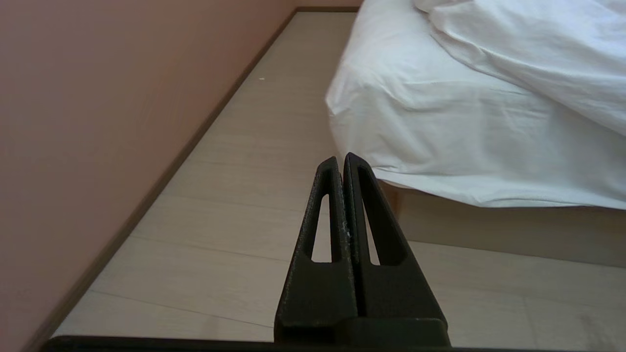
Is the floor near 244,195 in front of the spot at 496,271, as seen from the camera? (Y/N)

N.

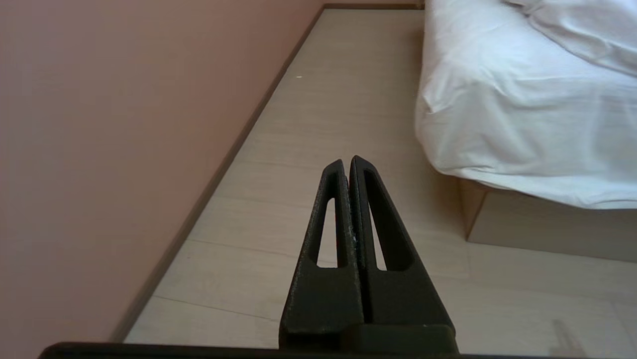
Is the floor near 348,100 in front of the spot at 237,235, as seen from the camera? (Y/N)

N.

